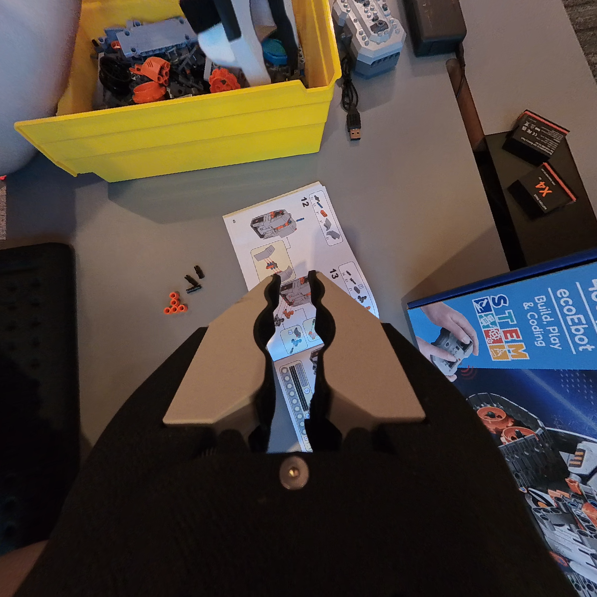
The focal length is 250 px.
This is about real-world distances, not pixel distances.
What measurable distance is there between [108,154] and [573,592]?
14.93 inches

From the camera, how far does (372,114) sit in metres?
0.320

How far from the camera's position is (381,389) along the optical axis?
0.071m

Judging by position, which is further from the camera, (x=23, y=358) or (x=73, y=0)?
(x=23, y=358)

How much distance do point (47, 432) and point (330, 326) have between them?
327 millimetres

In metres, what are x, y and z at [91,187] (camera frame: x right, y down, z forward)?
(-0.256, -0.138, 0.311)

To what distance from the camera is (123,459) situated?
0.056 metres

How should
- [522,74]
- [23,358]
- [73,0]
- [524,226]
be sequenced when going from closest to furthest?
[73,0]
[23,358]
[524,226]
[522,74]

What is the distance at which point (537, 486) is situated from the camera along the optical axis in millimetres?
176

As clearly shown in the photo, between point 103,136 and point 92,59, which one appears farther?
point 92,59

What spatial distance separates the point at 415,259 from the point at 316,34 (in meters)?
0.251

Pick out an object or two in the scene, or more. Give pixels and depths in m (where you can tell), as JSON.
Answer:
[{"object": "blue product box", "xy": [516, 355], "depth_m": 0.177}, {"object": "bin", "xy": [193, 135], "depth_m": 0.251}, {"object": "grey control hub", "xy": [371, 32], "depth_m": 0.294}, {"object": "USB cable", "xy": [354, 129]}, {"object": "instruction booklet", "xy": [290, 232], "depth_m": 0.297}]

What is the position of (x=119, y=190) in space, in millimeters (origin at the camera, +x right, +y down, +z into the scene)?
(-221, -134, 310)

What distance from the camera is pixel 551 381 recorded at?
0.161 meters

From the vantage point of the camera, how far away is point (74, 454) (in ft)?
0.844

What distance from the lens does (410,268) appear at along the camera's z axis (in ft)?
0.948

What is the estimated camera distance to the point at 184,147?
266 millimetres

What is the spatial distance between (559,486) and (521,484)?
25mm
